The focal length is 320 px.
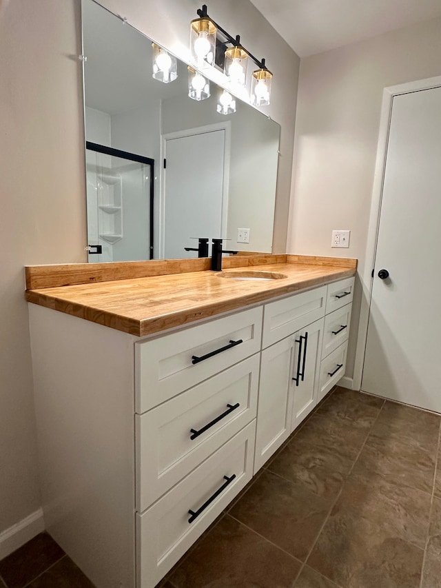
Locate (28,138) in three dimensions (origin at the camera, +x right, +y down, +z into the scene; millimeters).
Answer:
(-573, -465, 967)

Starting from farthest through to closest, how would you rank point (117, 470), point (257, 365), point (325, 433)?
point (325, 433)
point (257, 365)
point (117, 470)

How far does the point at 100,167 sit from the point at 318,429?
168 centimetres

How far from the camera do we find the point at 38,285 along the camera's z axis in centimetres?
103

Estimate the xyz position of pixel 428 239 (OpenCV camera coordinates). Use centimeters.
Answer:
(123, -32, 191)

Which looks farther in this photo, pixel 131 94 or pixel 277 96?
pixel 277 96

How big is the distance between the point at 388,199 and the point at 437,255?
0.44 meters

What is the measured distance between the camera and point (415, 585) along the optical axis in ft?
3.30

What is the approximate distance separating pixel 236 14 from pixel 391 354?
214 cm

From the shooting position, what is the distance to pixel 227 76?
164cm

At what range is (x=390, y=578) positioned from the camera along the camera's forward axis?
3.38ft

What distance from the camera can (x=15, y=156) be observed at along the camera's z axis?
94 centimetres

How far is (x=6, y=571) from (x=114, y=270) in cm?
103

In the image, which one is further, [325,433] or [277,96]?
[277,96]

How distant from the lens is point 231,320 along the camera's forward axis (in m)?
0.97

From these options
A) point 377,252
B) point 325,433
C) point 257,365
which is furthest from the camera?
point 377,252

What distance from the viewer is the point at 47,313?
95 centimetres

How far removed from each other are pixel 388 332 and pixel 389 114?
1348 millimetres

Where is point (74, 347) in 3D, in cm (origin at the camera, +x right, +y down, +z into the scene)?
(-39, 14, 87)

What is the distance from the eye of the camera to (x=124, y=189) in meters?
1.27

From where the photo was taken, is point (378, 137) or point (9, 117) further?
point (378, 137)

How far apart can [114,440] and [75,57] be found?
1171 mm

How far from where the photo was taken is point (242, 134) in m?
1.87
